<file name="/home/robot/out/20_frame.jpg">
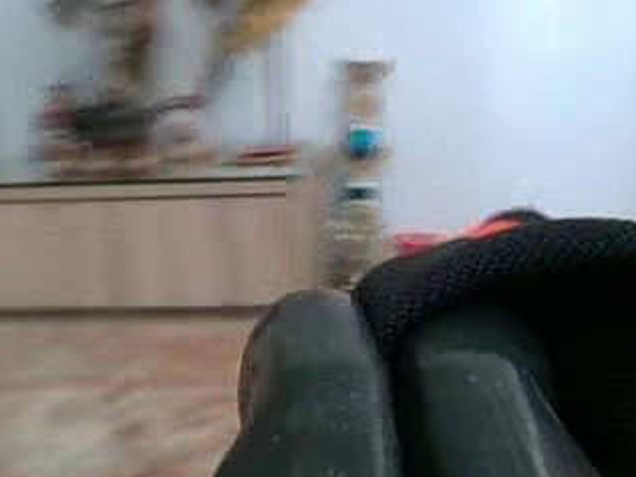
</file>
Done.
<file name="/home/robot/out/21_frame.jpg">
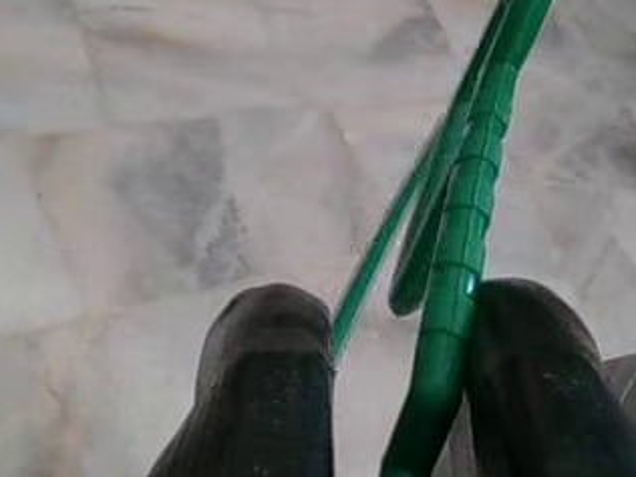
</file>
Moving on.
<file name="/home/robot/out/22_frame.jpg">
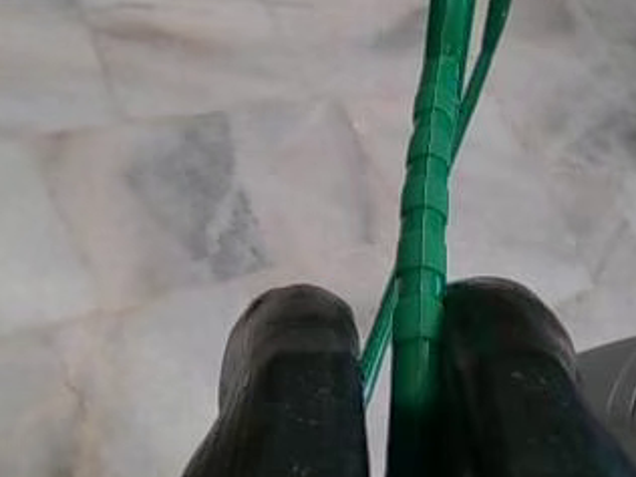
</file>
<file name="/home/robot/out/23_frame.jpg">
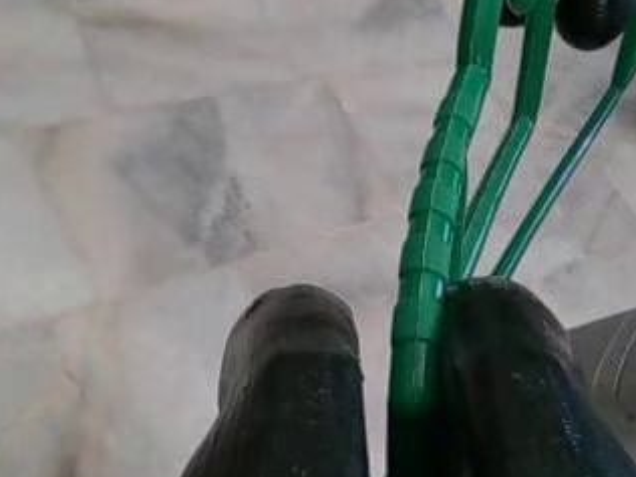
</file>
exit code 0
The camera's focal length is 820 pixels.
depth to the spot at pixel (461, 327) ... 7.9 cm
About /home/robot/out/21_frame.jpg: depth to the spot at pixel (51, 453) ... 81.0 cm
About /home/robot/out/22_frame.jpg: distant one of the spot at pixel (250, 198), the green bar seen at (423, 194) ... The spot at pixel (250, 198)
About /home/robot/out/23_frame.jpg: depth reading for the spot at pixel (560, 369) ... 7.3 cm
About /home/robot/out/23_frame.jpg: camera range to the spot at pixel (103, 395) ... 86.6 cm
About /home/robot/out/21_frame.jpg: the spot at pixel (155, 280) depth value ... 95.4 cm
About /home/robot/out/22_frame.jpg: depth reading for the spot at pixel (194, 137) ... 108.4 cm
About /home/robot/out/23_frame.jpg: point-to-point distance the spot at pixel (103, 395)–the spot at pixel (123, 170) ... 29.9 cm
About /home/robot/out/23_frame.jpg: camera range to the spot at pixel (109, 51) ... 112.2 cm
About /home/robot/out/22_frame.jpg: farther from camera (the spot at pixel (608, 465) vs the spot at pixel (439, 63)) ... The spot at pixel (439, 63)
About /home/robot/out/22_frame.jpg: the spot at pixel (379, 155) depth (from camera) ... 117.1 cm
